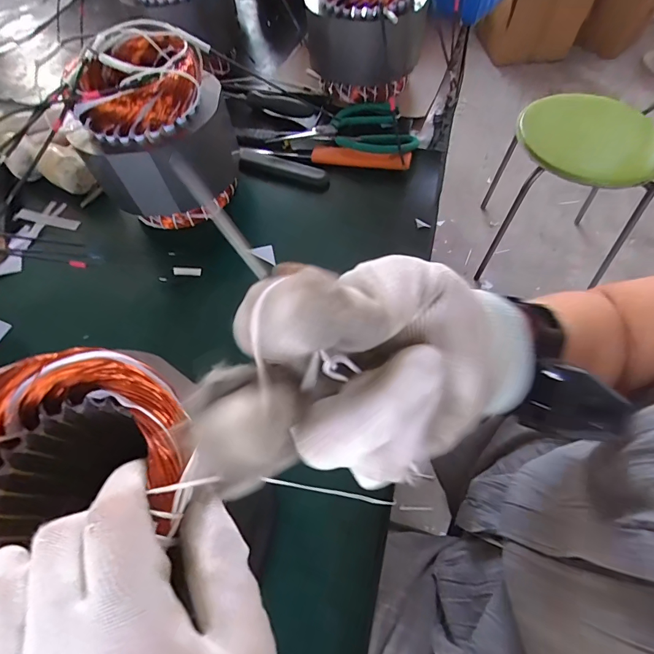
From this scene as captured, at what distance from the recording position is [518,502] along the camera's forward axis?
33.4 cm

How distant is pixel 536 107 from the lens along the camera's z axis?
3.358ft

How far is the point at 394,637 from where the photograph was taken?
0.397 m

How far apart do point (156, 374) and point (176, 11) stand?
1.962 ft

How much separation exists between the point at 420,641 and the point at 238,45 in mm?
889

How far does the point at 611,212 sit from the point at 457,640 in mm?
1530

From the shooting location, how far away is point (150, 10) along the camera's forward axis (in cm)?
53.8

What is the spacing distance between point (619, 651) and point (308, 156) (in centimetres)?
50.1

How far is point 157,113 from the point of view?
0.345 m

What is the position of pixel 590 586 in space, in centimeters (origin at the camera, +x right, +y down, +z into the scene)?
(16.3, 16.1, 23.7)

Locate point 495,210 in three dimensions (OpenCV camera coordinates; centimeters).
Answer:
(67.9, -46.9, 154.6)

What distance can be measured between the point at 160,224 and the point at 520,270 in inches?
53.76

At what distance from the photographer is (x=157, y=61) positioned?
0.379 metres

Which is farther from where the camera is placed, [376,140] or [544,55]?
[544,55]

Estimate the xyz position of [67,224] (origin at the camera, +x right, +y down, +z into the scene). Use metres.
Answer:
(-0.309, -0.122, 0.456)

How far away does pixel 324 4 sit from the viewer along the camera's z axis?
1.558 ft

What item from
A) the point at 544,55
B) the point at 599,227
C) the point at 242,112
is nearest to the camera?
the point at 242,112

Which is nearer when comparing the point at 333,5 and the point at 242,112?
the point at 333,5

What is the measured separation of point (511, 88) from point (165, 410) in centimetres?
246.8

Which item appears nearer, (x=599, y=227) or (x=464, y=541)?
(x=464, y=541)

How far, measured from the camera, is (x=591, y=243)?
4.730ft

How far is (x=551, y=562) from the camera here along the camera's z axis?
10.61 inches

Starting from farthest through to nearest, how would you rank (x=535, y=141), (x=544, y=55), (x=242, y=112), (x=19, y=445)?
(x=544, y=55), (x=535, y=141), (x=242, y=112), (x=19, y=445)
